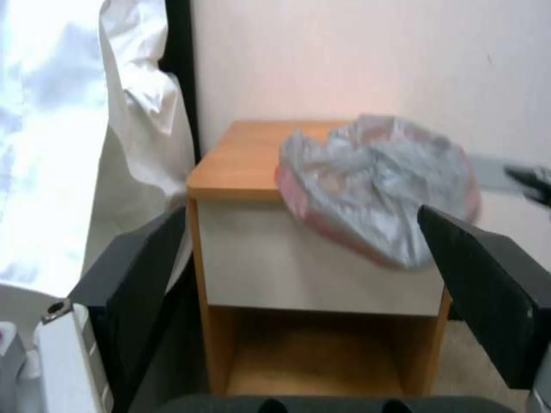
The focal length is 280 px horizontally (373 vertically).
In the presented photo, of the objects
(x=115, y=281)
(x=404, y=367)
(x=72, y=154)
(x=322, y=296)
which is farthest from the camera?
(x=404, y=367)

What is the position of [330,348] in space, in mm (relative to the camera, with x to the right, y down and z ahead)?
(129, 251, 655)

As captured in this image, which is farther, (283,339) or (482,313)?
(283,339)

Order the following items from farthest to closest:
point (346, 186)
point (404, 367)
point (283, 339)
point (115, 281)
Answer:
point (283, 339) → point (404, 367) → point (346, 186) → point (115, 281)

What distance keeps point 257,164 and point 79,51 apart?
0.328 meters

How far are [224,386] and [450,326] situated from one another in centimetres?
63.9

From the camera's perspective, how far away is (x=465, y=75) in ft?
2.002

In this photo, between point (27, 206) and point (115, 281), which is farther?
point (27, 206)

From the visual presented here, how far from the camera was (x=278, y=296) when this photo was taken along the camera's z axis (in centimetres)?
43.6

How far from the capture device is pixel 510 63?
23.44 inches

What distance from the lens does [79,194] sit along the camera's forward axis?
124mm

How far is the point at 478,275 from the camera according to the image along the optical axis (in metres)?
0.087

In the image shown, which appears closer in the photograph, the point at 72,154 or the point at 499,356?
the point at 499,356

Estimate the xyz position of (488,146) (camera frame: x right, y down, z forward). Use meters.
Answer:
(0.496, -0.101, 0.651)

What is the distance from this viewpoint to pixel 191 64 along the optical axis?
25.25 inches

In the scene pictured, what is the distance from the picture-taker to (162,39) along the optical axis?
1.676 feet

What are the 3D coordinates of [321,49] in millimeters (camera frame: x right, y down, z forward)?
(102, -258, 624)

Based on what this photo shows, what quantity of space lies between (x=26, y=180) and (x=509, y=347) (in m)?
0.184

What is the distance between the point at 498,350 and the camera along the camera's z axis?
0.260 feet

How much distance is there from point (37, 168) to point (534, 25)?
0.815m

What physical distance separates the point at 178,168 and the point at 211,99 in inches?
8.17

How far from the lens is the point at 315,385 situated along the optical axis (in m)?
0.589

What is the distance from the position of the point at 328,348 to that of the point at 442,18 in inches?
23.26
